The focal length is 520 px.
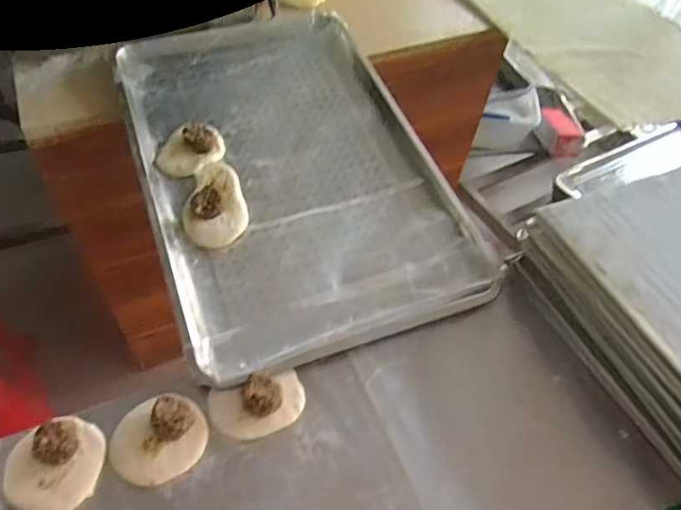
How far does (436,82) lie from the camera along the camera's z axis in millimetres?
1084

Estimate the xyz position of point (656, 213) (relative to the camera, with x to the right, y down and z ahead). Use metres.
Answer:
(0.371, -0.049, 0.643)

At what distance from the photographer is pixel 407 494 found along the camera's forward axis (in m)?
0.511

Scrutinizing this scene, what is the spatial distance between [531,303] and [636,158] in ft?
4.226

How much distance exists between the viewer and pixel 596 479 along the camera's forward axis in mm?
541

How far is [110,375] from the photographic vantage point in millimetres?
1568

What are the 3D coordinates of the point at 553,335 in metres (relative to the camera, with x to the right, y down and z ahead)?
(0.250, 0.095, 0.636)

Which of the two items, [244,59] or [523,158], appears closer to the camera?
[244,59]

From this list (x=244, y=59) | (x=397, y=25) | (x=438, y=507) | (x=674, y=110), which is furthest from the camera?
(x=397, y=25)

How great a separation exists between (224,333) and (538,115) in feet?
4.802

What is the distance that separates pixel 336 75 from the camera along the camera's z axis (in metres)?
0.851

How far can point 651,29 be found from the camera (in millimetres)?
993

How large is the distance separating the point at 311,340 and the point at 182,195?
0.278m

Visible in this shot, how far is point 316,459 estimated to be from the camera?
52.0cm

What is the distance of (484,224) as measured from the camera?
160.2cm

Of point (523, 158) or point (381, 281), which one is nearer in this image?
point (381, 281)

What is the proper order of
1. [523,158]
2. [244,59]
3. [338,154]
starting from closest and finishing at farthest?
[338,154] → [244,59] → [523,158]

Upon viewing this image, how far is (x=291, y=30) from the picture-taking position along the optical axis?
0.898 metres

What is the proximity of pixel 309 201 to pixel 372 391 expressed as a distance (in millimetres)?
278

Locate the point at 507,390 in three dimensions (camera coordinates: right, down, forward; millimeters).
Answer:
(188, 154, 604)

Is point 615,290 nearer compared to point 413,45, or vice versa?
point 615,290

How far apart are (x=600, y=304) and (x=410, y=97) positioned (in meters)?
0.682

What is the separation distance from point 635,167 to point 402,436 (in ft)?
4.910
